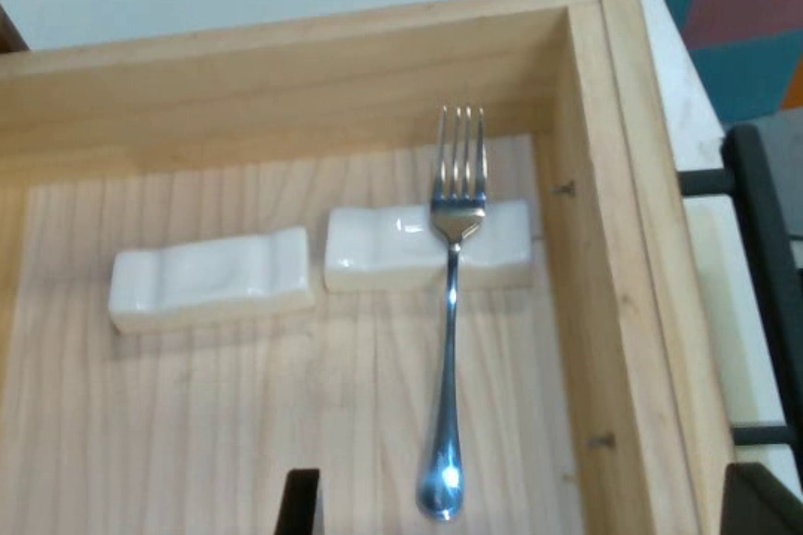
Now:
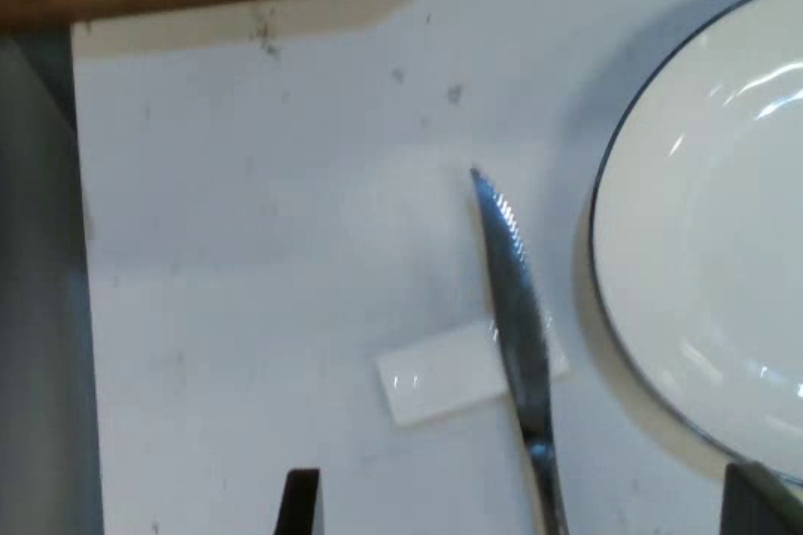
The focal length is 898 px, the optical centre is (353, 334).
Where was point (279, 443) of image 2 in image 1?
out of view
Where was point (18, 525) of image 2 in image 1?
out of view
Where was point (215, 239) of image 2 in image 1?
out of view
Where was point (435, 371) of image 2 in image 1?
out of view
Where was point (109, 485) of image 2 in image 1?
out of view
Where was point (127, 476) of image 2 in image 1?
out of view
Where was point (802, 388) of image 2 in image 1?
out of view
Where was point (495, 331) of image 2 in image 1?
out of view
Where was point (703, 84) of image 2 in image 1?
out of view
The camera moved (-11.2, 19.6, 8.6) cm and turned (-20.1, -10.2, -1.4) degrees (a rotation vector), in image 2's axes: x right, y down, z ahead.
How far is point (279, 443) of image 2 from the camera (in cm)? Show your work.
Same point in image 1: out of view, so can't triangulate
Estimated depth ≈ 39.3 cm
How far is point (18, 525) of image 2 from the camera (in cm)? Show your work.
Same point in image 1: out of view, so can't triangulate
Estimated depth ≈ 43.4 cm
